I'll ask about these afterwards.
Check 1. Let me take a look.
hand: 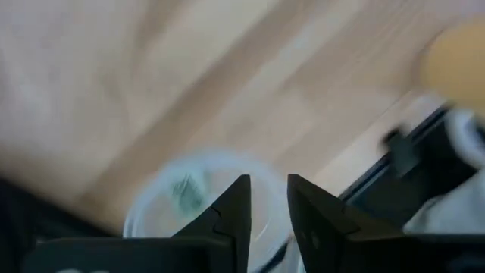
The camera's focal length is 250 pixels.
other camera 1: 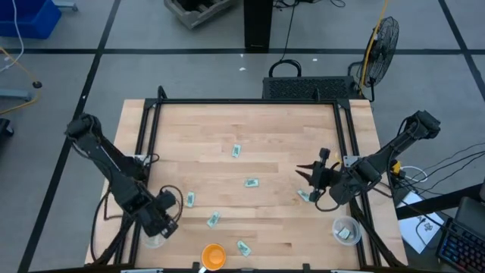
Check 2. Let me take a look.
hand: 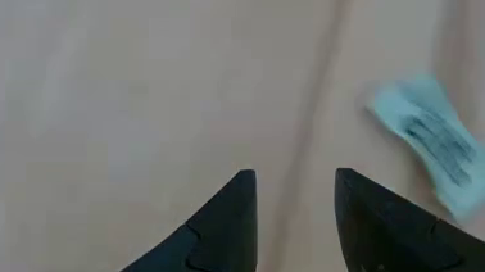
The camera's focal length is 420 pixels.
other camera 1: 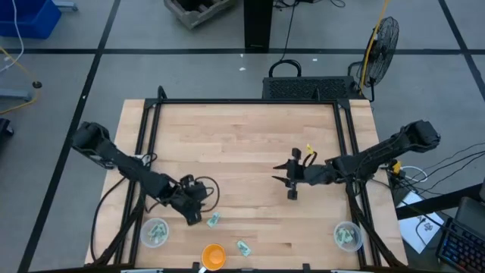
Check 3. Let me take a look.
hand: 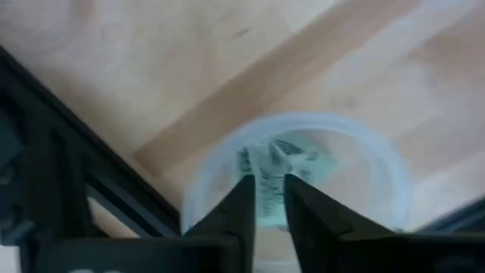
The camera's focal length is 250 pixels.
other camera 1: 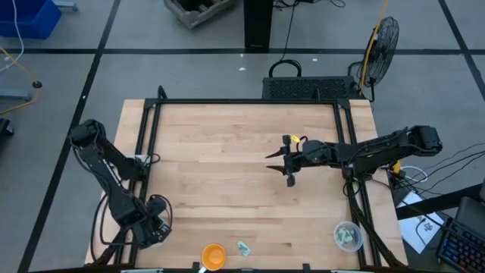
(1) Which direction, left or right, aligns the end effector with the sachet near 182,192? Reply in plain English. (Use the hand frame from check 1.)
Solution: Confirmed: left.
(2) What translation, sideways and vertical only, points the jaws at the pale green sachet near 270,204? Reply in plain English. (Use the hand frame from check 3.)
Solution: Adjust 0.5 cm to the right and 2.6 cm down.
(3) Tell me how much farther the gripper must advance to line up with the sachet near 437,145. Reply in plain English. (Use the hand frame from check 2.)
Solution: 5.7 cm forward.
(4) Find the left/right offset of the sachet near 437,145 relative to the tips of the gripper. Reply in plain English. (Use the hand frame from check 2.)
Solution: Probably 6.4 cm to the right.
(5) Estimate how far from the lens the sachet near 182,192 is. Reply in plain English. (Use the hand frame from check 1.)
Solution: It's roughly 19.9 cm from the lens.
